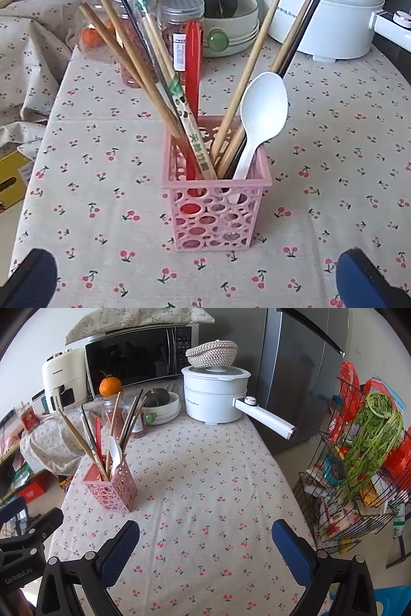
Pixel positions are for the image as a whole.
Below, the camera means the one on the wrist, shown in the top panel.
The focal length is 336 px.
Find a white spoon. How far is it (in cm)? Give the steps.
Location: (262, 114)
Endpoints: (242, 125), (283, 127)
Apparent size = sqrt((283 - 242)**2 + (127 - 125)**2) = 41 px
True size ~ 3.1 cm
Depth = focal length * true size / apparent size = 336 * 3.1 / 41 = 25.4 cm
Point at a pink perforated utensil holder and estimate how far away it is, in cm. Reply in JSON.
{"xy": [217, 209], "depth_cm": 25.2}
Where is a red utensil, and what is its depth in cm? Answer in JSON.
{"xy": [192, 72], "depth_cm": 24.7}
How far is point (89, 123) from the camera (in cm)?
41.2
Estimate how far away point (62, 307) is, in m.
0.25
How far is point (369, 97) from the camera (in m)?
0.46
